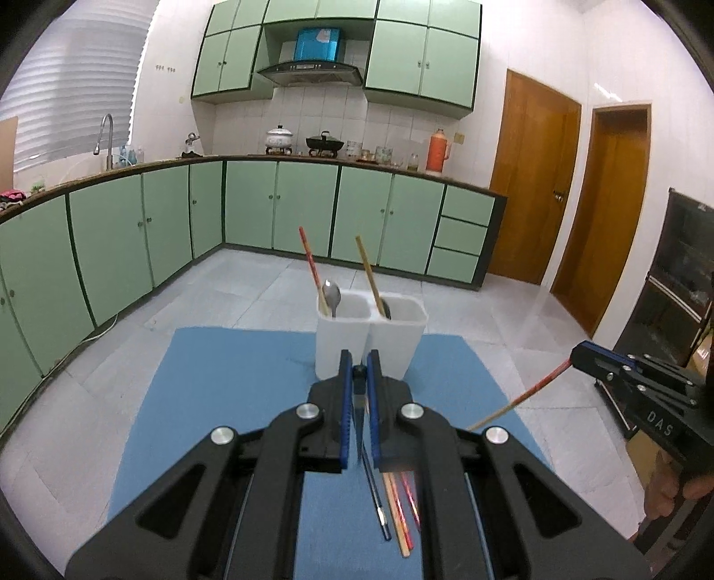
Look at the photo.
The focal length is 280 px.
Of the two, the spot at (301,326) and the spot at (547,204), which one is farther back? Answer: The spot at (547,204).
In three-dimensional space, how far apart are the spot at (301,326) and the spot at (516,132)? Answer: 7.9 feet.
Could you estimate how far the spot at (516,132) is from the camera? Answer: 6.1 feet.
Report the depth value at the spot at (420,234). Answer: 6.2 feet.
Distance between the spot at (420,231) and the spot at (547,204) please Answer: 4.9 feet.
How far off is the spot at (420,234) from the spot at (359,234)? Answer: 1.4 feet.
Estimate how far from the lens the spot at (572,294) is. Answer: 6.9 feet.
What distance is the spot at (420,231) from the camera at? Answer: 6.2 feet.
